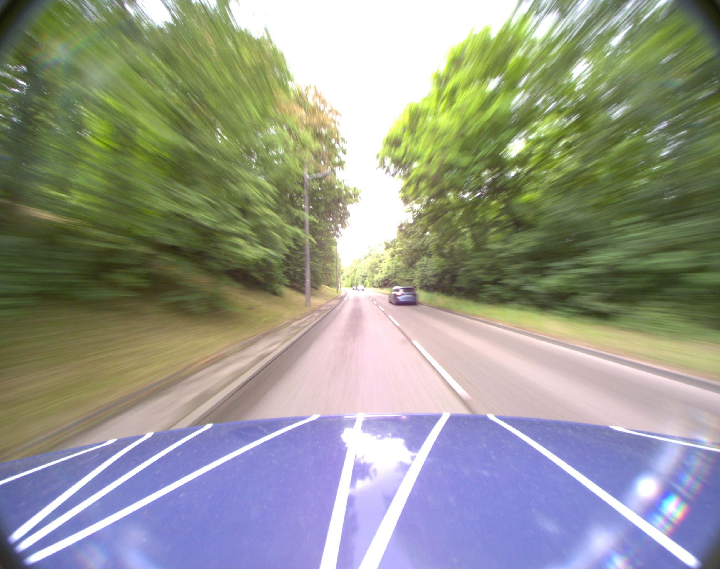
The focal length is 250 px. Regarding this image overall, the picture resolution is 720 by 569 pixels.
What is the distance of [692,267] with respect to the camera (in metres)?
5.89

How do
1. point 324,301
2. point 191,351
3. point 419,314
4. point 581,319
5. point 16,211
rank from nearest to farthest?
point 191,351 < point 16,211 < point 581,319 < point 419,314 < point 324,301

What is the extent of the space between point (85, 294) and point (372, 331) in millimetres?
7428

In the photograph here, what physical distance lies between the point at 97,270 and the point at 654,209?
14164mm

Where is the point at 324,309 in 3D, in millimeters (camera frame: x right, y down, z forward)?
(-2543, 1505, 17313)

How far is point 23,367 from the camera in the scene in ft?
11.5

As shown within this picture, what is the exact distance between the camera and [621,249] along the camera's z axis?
6.51m

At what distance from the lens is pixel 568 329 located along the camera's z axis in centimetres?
726

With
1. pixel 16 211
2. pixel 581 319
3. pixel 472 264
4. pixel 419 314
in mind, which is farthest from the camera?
pixel 419 314

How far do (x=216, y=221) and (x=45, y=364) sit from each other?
3.69 meters

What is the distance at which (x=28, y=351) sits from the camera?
147 inches

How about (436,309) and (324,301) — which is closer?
(436,309)

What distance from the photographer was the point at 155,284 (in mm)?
8163

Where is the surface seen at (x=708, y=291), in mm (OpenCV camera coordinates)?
(6922, 87, 5039)

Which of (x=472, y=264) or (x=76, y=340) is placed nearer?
(x=76, y=340)

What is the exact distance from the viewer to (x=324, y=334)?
8793 mm

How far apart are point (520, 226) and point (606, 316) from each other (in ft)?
20.9

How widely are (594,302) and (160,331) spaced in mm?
11377

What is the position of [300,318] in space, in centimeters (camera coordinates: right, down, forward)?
(-298, 152, 1238)

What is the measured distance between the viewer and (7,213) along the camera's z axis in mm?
5964

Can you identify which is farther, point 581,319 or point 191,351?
point 581,319

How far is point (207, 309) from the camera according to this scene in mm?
8676

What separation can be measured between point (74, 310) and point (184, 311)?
2.52 m
